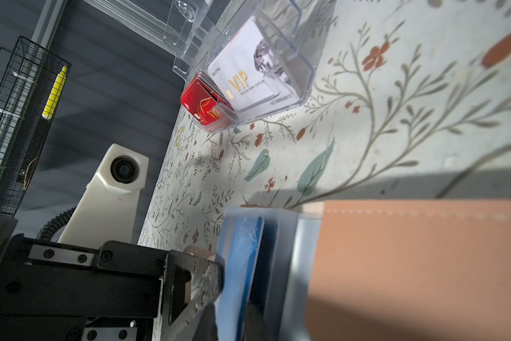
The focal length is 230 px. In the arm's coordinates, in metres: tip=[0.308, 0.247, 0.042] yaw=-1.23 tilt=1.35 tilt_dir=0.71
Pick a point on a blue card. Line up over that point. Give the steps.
Blue card: pixel (239, 270)
Spot straight below the gripper: (275, 323)
Offset right in the picture ≈ -0.002 m
Offset up in the picture ≈ 0.020 m
Picture right, in the arm's axes = (cos(yaw), sin(yaw)) = (cos(-1.23), sin(-1.23)) = (0.334, -0.942)
Picture up, in the arm's axes = (-sin(yaw), cos(yaw)) = (0.942, 0.334)
Move = offset right · picture right + offset up · picture up = -0.002 · (0.334, -0.942) + 0.020 · (0.942, 0.334) = (0.018, 0.009) m
Target = tip + move = (0.308, 0.247) + (0.018, 0.009) = (0.326, 0.256) m
Distance to move = √(0.018² + 0.009²) = 0.02012 m
Lined up before moving (within 0.02 m)? 0.02012 ≥ 0.02, so no
